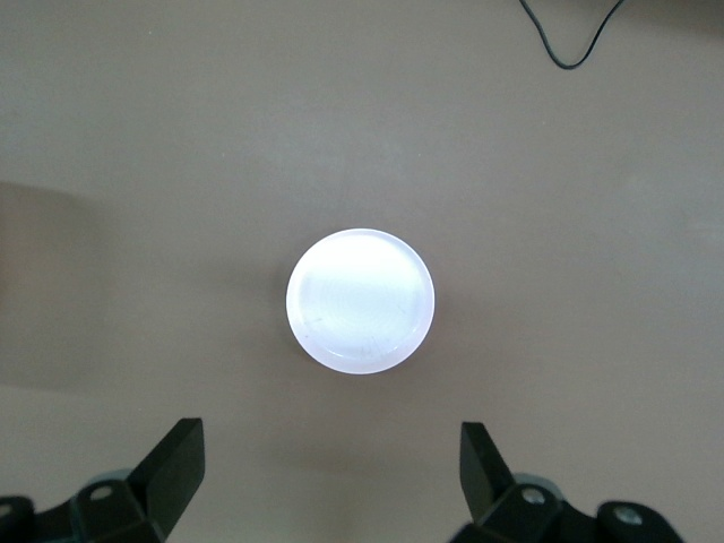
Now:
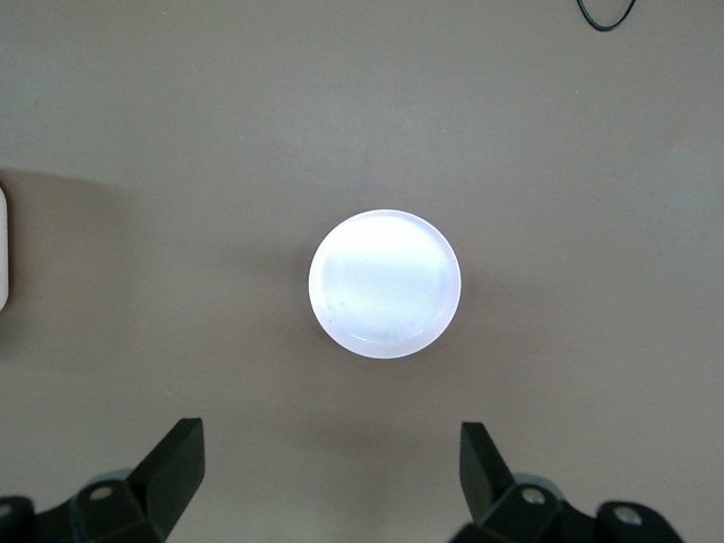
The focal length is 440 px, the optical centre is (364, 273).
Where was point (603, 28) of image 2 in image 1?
[567, 67]
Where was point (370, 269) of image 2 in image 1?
[347, 286]
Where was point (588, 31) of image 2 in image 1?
[553, 68]
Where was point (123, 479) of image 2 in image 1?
on the gripper
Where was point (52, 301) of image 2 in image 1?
[21, 314]
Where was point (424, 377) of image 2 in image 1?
[398, 393]
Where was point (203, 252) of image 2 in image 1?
[180, 267]
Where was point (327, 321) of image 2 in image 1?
[304, 337]
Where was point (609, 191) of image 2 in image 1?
[573, 216]
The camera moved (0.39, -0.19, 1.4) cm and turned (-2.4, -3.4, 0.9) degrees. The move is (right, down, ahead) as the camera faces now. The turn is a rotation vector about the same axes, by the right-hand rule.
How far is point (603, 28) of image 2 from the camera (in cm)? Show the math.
Same point in image 1: (567, 67)
Lens distortion: small
With the camera's turn undone = (567, 67) rotated by (2.4, 3.4, -0.9) degrees = (601, 34)
Parallax in y = 34 - 28 = 6 px, too small to triangulate
Depth: about 49.5 cm
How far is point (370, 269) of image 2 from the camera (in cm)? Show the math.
Same point in image 1: (347, 286)
Lens distortion: small
With the camera's turn undone = (347, 286) rotated by (2.4, 3.4, -0.9) degrees = (373, 268)
Parallax in x = 373 - 370 = 3 px, too small to triangulate
Depth: about 54.5 cm
